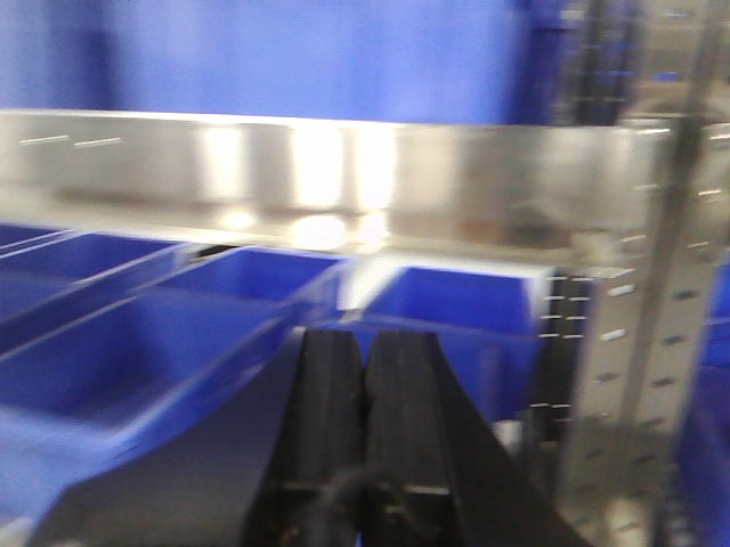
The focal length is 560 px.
### how far is the spot at pixel [277, 384] from the spot at pixel [137, 218] in real life
Give it in inches. No need to be exact. Return JSON.
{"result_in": 18}

### Can you tell me which is farther away, the spot at pixel [61, 26] or the spot at pixel [277, 384]? Return JSON.
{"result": "spot at pixel [61, 26]"}

### Give me the depth of the spot at pixel [137, 218]. Give it in inches. No need to be exact. Return JSON.
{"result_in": 20}

